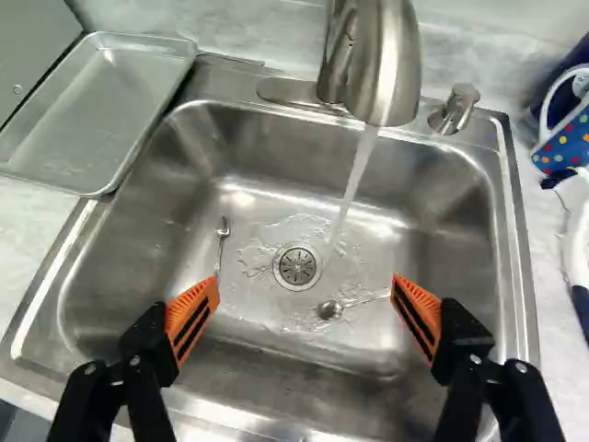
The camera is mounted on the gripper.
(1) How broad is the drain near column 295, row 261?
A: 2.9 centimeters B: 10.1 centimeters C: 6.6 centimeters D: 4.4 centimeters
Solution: B
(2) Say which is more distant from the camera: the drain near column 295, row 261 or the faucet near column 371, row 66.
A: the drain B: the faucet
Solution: A
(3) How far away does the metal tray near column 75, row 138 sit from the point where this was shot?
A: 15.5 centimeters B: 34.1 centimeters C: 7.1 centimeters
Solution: B
